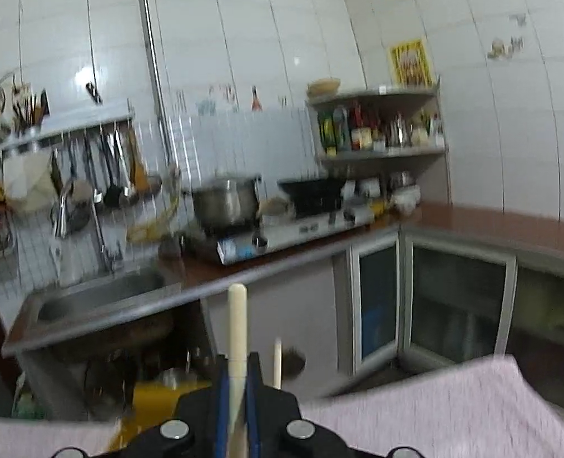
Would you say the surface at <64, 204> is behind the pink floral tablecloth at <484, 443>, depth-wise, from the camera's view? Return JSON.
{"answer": true}
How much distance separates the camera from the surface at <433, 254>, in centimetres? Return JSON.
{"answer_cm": 133}
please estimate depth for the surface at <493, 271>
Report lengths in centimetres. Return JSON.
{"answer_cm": 109}
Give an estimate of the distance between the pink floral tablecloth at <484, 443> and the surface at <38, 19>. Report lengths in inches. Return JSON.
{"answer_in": 76}
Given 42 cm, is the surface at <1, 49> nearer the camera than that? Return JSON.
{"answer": false}
